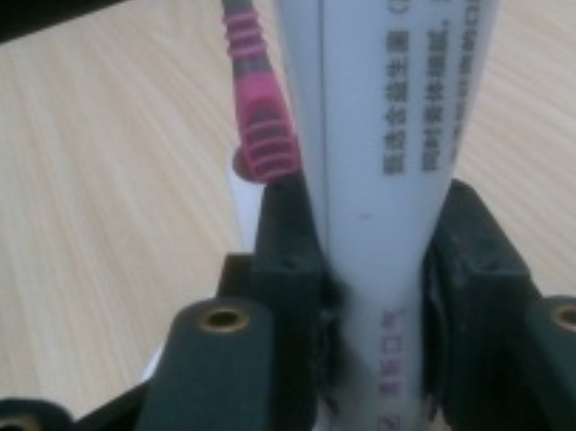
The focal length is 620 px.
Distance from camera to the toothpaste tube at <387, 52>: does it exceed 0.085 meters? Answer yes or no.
no
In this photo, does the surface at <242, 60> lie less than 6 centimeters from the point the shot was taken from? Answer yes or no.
no
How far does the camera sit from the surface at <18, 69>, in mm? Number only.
403
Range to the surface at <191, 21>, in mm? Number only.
413
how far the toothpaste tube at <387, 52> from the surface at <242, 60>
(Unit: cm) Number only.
7.2
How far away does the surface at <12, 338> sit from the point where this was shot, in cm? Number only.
24.7
